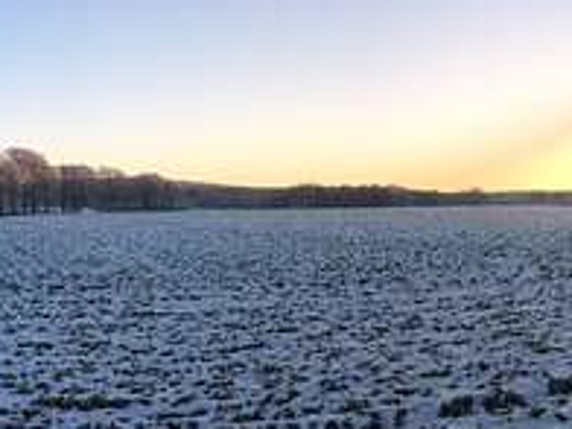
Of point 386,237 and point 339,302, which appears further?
point 386,237

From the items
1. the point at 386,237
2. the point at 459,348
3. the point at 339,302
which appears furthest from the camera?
the point at 386,237

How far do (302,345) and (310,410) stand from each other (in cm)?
439

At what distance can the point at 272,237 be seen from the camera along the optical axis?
1908 inches

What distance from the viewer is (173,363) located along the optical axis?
13.8 m

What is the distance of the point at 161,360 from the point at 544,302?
32.5 feet

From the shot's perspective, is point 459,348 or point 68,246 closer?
point 459,348

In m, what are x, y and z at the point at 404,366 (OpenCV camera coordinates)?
(1.86, 2.32, 12.78)

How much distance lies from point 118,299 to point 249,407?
12.1 m

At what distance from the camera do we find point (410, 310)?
18.8 metres

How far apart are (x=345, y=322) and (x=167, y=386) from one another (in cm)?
591

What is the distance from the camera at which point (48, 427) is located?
10310mm

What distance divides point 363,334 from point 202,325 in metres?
3.64

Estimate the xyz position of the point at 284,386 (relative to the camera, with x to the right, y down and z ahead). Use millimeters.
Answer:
(35, 2374, 11754)

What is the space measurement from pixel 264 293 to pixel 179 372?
956cm

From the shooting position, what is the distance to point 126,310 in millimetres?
20107

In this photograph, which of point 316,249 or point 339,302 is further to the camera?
point 316,249

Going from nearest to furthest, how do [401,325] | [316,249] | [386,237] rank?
1. [401,325]
2. [316,249]
3. [386,237]

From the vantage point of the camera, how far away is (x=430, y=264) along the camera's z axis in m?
30.0

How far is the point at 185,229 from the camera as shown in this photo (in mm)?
62816

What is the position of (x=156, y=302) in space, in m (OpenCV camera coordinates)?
(-3.12, 2.16, 21.53)

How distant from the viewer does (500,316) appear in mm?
17618

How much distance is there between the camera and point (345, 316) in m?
18.2
